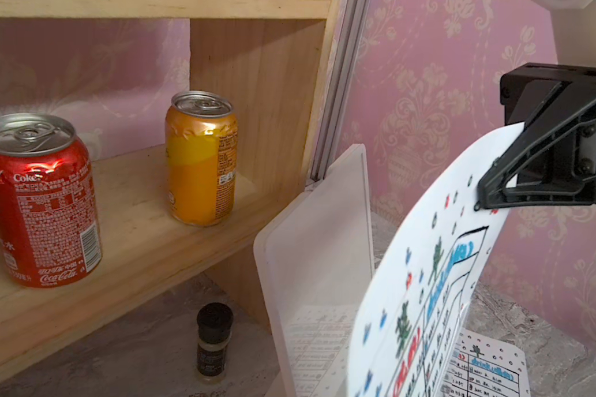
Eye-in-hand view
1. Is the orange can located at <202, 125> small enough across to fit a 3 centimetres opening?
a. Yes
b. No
b.
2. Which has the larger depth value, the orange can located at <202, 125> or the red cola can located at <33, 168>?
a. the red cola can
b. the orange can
b.
